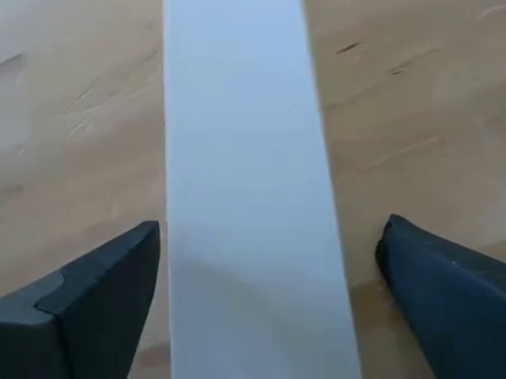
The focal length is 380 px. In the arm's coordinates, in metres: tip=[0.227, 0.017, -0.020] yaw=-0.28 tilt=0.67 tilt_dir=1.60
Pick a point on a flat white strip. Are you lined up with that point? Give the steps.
Flat white strip: pixel (250, 171)
Where the gripper would land, going straight down: (269, 239)
Gap right in the picture ≈ -0.003 m
Gap up in the picture ≈ 0.018 m
Picture right, in the arm's axes = (cos(yaw), sin(yaw)) = (cos(-0.28), sin(-0.28)) = (0.961, -0.276)
Picture up, in the arm's axes = (-sin(yaw), cos(yaw)) = (0.276, 0.961)
Move = gap right * picture right + gap up * picture up = -0.003 * (0.961, -0.276) + 0.018 * (0.276, 0.961) = (0.002, 0.018) m
New position = tip + move = (0.227, 0.017) + (0.002, 0.018) = (0.229, 0.035) m
Distance to move = sqrt(0.002^2 + 0.018^2) = 0.018 m
Lined up (within 0.02 m)? 0.018 < 0.02, so yes
